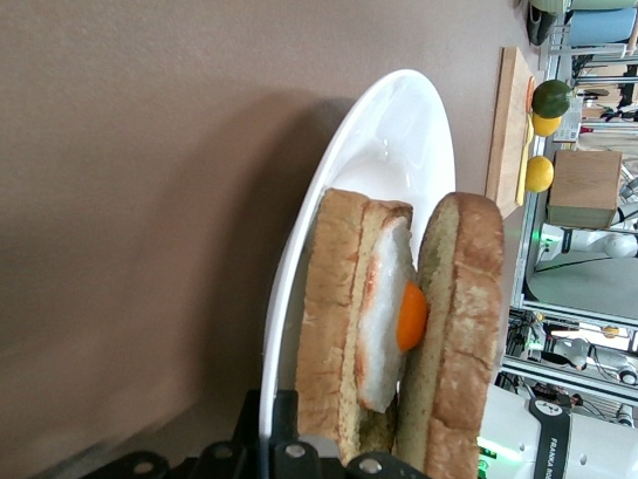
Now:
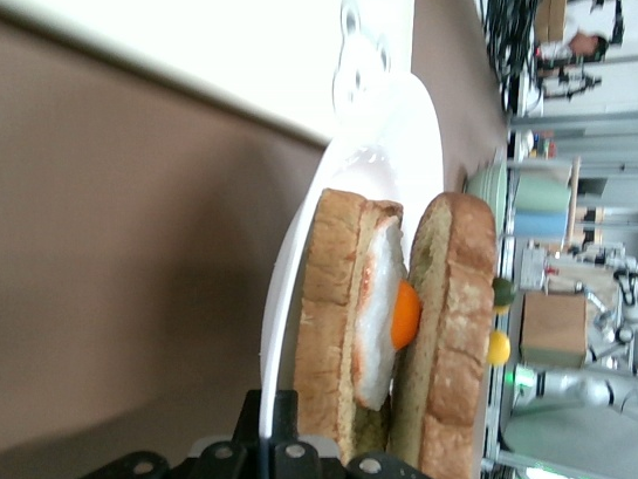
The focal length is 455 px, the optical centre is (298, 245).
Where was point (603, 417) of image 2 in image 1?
[628, 269]
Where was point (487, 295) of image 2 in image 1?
moved
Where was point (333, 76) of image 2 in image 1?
out of view
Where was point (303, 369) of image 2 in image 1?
moved
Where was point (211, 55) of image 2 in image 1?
out of view
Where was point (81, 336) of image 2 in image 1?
out of view
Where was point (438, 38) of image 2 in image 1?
out of view
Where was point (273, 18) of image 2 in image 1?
out of view
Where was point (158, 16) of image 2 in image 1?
out of view
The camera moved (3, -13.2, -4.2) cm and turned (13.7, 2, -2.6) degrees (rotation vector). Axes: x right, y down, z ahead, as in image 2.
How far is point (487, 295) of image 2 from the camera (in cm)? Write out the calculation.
Match in image 1: it moved, so can't triangulate
Depth by eye ≈ 16.8 cm
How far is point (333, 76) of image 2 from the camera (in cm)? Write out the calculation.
Match in image 1: out of view, so can't triangulate
Depth by eye ≈ 29.4 cm
